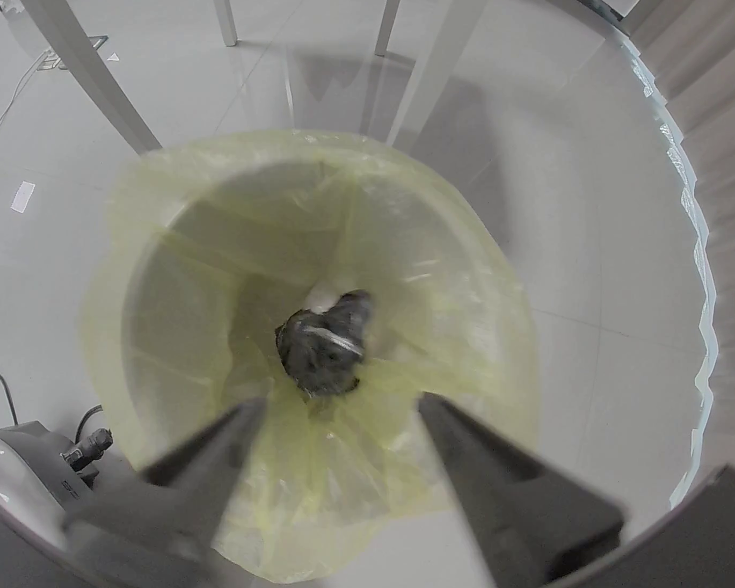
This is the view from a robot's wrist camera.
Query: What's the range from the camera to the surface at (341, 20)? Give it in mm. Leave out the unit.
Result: 473
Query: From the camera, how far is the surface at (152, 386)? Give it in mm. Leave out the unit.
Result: 134
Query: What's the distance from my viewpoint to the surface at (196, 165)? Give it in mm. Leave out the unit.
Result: 140
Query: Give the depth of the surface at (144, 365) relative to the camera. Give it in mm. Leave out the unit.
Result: 133
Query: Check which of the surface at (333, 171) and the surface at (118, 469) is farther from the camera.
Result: surface at (118, 469)
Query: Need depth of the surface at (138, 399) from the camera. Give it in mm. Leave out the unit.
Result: 123
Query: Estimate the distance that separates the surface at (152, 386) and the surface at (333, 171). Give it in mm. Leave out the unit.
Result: 173
